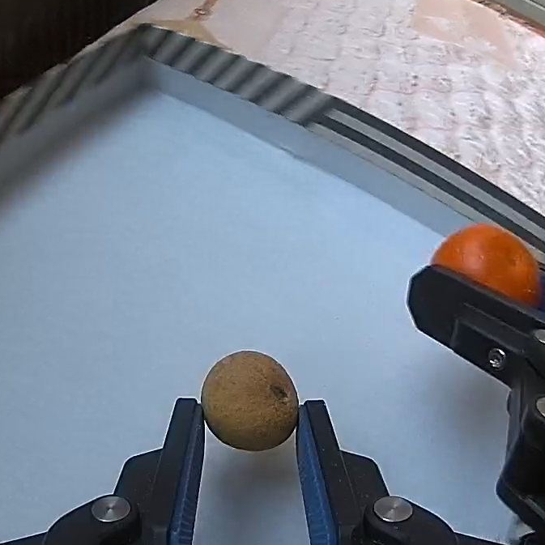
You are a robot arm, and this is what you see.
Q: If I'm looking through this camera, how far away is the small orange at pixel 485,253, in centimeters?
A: 12.3
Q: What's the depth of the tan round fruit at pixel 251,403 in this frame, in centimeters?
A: 11.4
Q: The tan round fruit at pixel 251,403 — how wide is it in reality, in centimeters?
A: 2.2
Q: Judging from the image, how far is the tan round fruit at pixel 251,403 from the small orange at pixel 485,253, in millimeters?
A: 73
